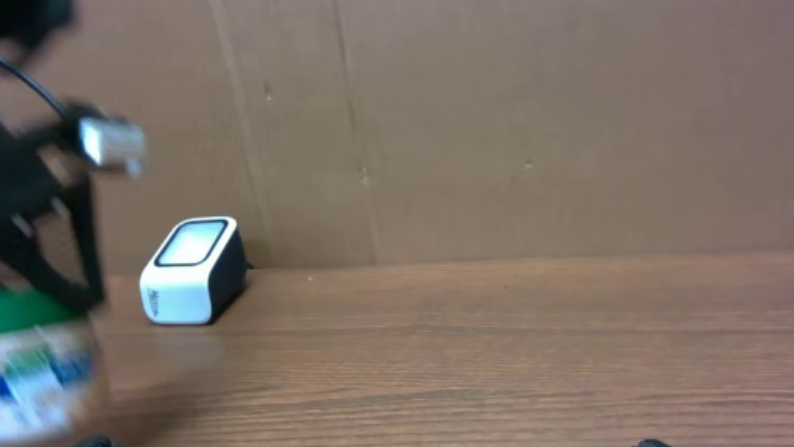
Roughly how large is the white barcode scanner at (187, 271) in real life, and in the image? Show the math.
Physical span ≈ 11.5 cm
Edges: (144, 271), (245, 271)
Apparent span = 245 − 144 = 101 px
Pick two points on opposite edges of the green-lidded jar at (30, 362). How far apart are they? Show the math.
Physical span ≈ 8.2 cm
Edges: (12, 292), (51, 437)
Apparent span = √((51 − 12)² + (437 − 292)²) = 150 px
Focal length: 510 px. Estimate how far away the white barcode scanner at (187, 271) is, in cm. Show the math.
Depth = focal length × physical span / apparent span = 510 × 11.5 / 101 = 58.1 cm
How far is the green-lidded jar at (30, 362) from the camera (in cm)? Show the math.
Depth = focal length × physical span / apparent span = 510 × 8.2 / 150 = 27.9 cm
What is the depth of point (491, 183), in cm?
59.2
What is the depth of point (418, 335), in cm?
49.3
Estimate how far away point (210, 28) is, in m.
0.584
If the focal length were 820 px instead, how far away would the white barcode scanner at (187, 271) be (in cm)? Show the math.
Depth = focal length × physical span / apparent span = 820 × 11.5 / 101 = 93.4 cm
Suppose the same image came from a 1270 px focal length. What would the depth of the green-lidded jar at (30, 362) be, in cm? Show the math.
Depth = focal length × physical span / apparent span = 1270 × 8.2 / 150 = 69.4 cm
